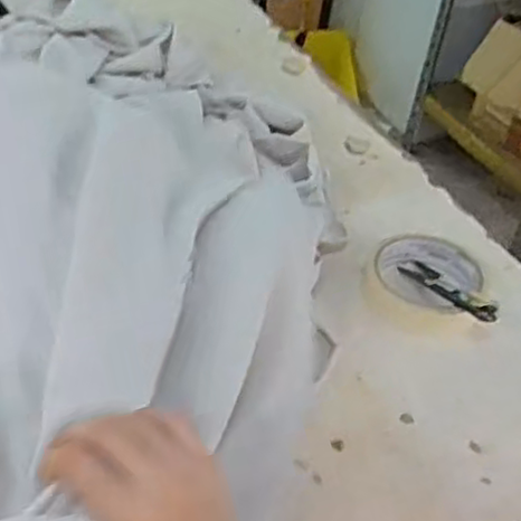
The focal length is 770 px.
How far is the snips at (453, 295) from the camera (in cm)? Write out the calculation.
Edges: (401, 263), (497, 318)
Actual span ≈ 8.3 cm
Span in pixels = √((497 - 401)² + (318 - 263)²) = 111 px
Depth = focal length · actual span / span in pixels = 770 · 8.3 / 111 = 57.6 cm
